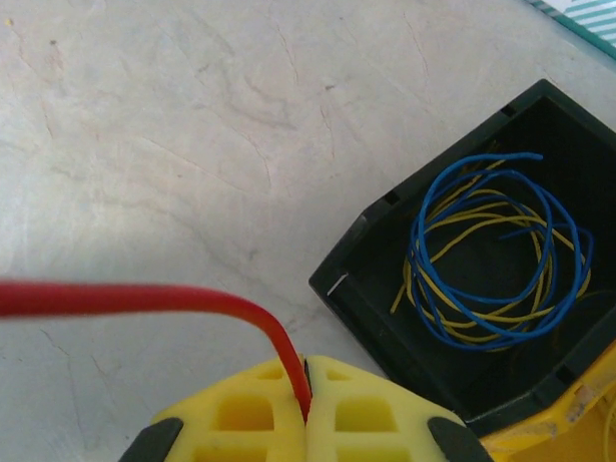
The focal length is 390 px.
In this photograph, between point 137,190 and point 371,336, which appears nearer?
point 371,336

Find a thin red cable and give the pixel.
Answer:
(133, 298)

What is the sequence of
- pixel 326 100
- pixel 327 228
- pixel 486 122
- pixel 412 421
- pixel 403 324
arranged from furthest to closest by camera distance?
pixel 326 100
pixel 327 228
pixel 403 324
pixel 486 122
pixel 412 421

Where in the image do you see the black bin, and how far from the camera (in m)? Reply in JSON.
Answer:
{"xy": [349, 280], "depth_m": 0.228}

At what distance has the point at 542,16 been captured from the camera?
1.185 feet

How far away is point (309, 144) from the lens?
0.315 m

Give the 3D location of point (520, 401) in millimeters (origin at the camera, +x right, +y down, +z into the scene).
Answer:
(96, 77, 178)

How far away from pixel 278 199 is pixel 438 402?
17.1 centimetres

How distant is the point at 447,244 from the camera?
0.891 ft

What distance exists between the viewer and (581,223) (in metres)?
0.253

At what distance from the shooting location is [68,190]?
0.306 metres

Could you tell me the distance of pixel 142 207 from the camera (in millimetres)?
299

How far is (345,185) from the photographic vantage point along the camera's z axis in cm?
30.1

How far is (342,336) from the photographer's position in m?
0.261

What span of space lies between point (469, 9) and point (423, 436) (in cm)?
40.6

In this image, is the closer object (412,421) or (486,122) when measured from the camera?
(412,421)

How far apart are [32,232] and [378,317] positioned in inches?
10.45

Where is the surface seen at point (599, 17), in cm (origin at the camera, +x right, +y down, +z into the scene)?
(25.6, -18.8, 34.9)

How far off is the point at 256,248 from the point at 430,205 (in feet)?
0.402
